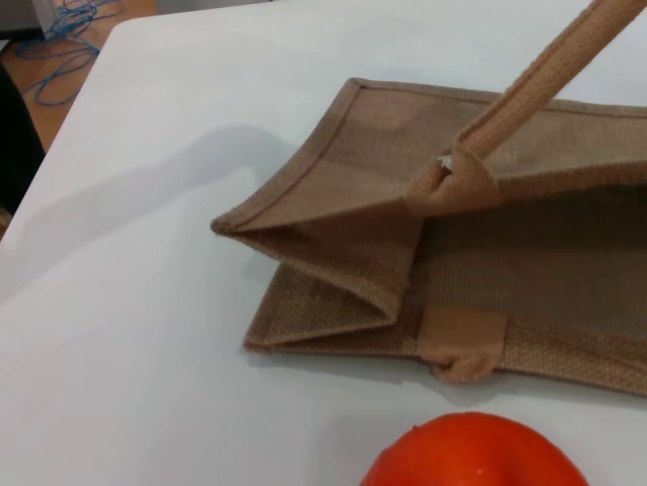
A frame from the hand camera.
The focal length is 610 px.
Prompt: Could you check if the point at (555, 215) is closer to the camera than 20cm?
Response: no

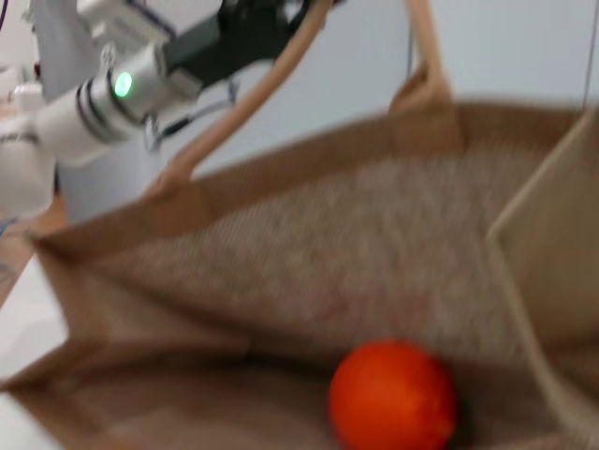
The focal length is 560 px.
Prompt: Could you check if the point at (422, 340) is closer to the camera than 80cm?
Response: yes

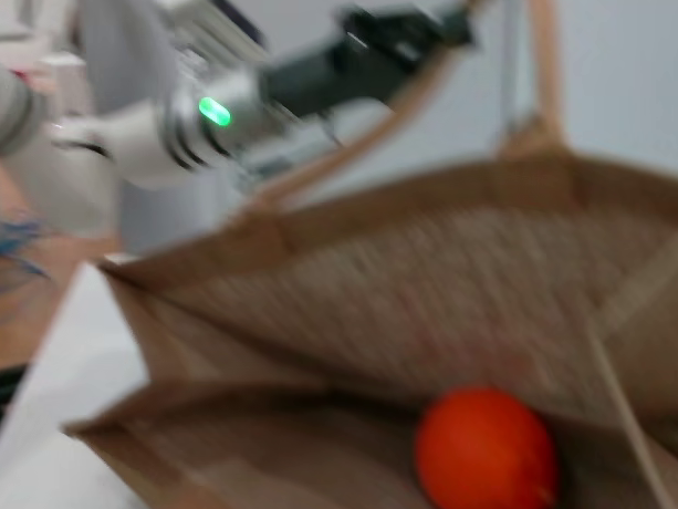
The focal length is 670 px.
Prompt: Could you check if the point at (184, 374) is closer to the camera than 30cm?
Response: no

